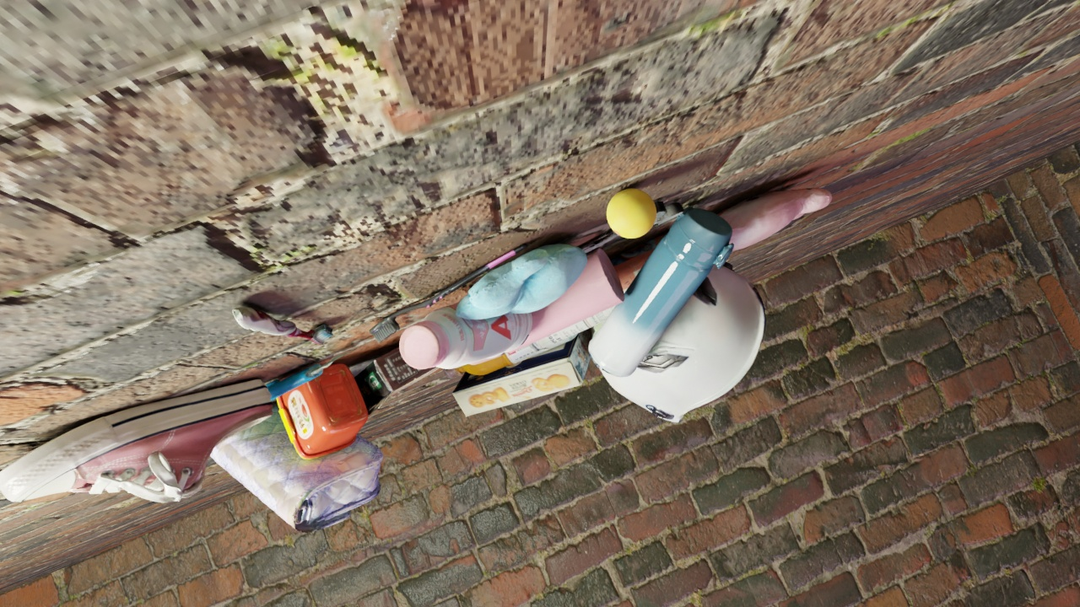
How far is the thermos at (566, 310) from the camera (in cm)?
87.9
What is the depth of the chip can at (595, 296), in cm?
93.8
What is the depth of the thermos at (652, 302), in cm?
85.7
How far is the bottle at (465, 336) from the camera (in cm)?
75.1
